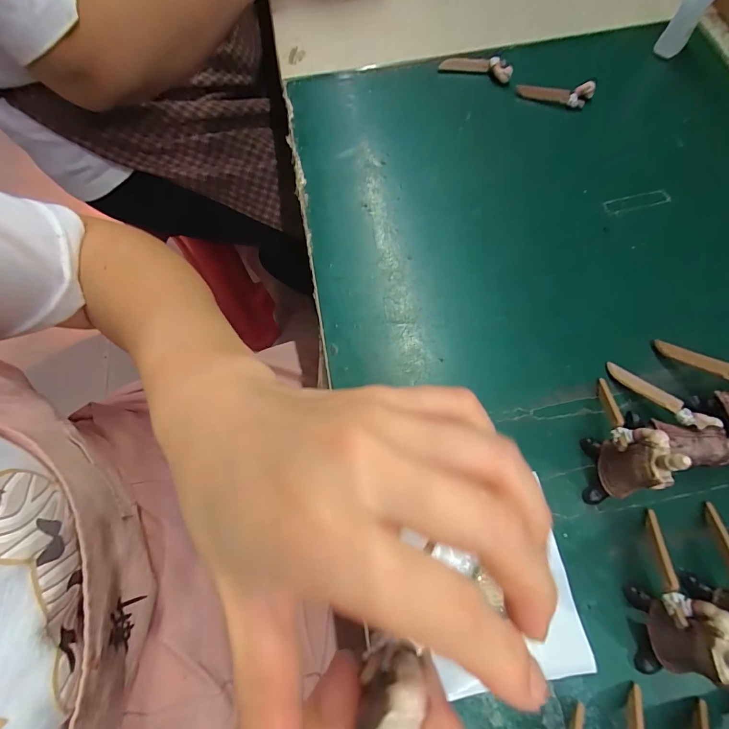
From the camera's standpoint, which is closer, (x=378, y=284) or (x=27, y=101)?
(x=378, y=284)

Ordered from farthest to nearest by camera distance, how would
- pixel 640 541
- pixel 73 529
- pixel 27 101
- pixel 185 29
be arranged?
pixel 27 101, pixel 185 29, pixel 640 541, pixel 73 529

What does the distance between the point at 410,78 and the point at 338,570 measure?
41.9 centimetres

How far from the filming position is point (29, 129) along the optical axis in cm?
53.0

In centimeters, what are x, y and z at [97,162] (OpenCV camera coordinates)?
(-39.5, -29.8, 55.2)

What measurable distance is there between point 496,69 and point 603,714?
46.3 centimetres

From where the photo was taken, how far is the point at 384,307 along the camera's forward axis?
0.26m

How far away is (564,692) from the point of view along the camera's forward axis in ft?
0.62

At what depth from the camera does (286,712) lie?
0.10 meters

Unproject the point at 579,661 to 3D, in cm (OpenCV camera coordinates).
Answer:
(11.1, 15.2, 19.2)

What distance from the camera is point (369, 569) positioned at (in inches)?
3.56

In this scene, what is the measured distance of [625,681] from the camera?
18.8 cm

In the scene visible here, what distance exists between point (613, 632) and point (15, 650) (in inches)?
10.80

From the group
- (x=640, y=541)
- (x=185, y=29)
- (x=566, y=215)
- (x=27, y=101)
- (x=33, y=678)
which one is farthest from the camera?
(x=27, y=101)

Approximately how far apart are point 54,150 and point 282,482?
70.6cm

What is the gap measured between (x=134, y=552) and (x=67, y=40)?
0.47 meters

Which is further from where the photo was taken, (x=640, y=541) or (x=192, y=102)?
(x=192, y=102)

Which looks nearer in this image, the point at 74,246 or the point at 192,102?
the point at 74,246

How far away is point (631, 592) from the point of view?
7.83 inches

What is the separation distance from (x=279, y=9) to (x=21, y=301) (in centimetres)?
43.2

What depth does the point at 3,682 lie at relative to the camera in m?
0.14

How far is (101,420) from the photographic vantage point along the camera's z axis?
34.1 cm

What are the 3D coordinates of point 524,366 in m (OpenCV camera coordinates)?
(0.105, 0.001, 0.246)
